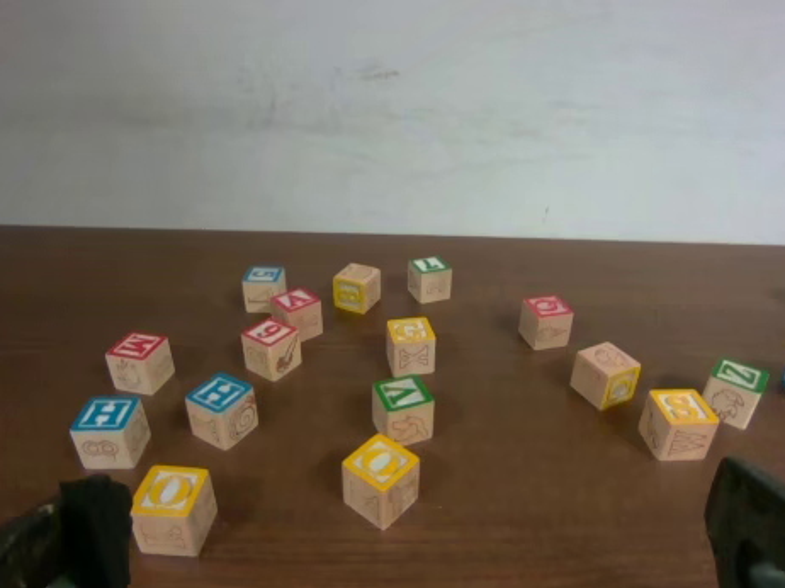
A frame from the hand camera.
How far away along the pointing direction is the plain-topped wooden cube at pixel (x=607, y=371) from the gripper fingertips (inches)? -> Around 9.3 inches.
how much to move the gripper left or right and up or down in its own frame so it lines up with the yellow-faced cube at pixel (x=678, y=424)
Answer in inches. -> Right 6.3 inches / down 5.1 inches.
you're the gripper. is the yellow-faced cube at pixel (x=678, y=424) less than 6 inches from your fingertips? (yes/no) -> No.
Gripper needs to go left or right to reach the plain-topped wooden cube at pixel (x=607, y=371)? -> Right.
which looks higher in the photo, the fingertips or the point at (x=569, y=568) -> The fingertips.
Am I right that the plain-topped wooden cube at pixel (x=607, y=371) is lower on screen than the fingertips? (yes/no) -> No.
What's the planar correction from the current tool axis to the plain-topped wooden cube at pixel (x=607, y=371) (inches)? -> Right 5.3 inches / down 4.9 inches.
